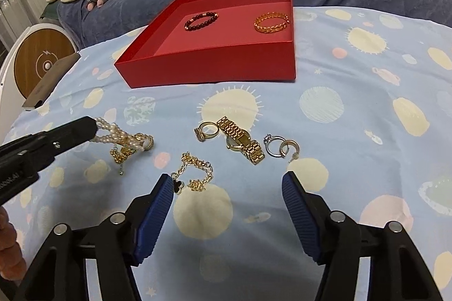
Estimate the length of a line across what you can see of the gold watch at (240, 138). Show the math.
Real span ≈ 2.2 cm
Opposite edges: (233, 150), (246, 130)
Span in the image = √((246 − 233)² + (150 − 130)²) = 24 px
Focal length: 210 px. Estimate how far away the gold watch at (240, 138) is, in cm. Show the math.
Distance = focal length × real span ÷ span in the image = 210 × 2.2 ÷ 24 = 19.3 cm
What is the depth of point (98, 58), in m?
0.42
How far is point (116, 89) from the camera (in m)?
0.31
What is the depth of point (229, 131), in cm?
20.3
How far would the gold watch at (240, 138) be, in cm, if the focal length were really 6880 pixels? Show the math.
Distance = focal length × real span ÷ span in the image = 6880 × 2.2 ÷ 24 = 630.7 cm
